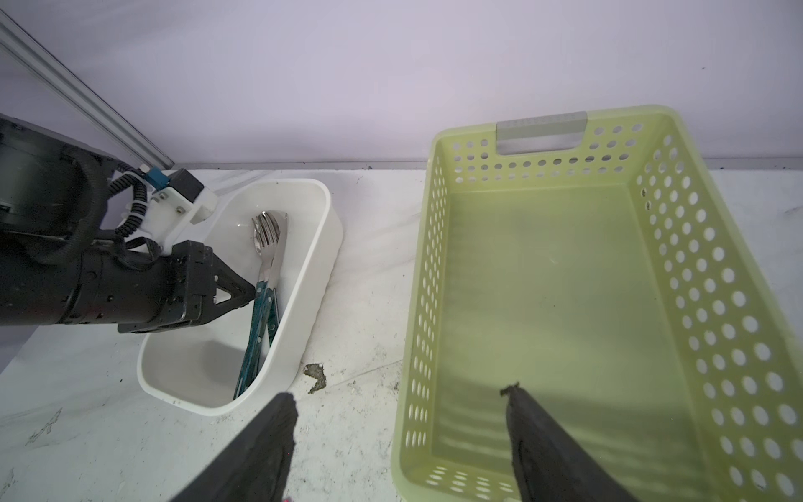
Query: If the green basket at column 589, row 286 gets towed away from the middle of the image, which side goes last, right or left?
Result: left
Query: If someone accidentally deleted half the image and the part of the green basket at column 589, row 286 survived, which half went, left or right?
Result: left
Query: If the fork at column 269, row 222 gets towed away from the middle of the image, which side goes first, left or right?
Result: left
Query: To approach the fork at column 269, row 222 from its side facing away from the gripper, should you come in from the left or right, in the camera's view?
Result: left
